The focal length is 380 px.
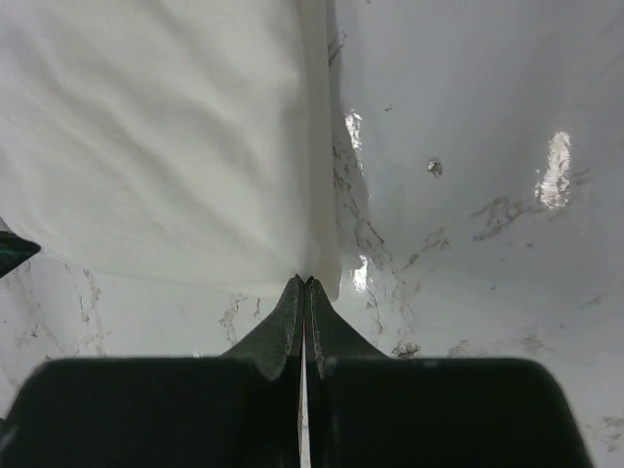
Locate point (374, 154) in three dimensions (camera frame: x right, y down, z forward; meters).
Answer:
(0.024, -0.030, 0.144)

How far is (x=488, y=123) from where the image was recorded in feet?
0.406

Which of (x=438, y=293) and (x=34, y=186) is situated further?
(x=34, y=186)

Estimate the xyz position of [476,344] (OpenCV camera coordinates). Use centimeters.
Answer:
(6.8, 4.5, 15.4)

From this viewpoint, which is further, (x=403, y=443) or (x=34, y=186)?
(x=34, y=186)

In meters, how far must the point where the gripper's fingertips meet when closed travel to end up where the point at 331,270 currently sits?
0.019

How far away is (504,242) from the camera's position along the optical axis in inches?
5.32

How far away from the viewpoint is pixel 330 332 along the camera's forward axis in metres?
0.092

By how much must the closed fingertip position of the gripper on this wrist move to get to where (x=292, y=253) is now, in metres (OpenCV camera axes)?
(-0.005, -0.013, 0.006)

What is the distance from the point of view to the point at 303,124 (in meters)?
0.139

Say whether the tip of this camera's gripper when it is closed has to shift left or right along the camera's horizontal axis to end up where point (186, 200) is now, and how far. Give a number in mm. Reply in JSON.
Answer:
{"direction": "left", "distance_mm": 54}

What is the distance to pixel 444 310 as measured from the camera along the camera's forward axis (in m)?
0.155

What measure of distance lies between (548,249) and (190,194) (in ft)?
0.467

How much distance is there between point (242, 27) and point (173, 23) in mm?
32

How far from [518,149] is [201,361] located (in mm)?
124

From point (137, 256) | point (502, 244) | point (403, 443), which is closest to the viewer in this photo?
point (403, 443)

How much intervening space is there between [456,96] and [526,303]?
0.079 metres

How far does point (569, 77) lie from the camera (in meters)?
0.110

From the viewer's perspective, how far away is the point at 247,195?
15.7 centimetres

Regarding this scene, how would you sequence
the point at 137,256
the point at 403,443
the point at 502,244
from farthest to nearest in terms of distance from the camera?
the point at 137,256
the point at 502,244
the point at 403,443

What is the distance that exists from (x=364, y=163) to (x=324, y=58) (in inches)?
1.62

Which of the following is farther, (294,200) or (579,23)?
(294,200)

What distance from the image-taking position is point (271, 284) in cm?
17.0

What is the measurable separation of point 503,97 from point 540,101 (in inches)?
0.42

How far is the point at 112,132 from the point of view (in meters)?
0.177

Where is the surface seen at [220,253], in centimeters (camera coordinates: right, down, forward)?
(-4.1, 0.9, 17.3)

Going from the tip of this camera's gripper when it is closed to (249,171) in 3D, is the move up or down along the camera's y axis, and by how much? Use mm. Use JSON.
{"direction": "up", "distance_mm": 46}
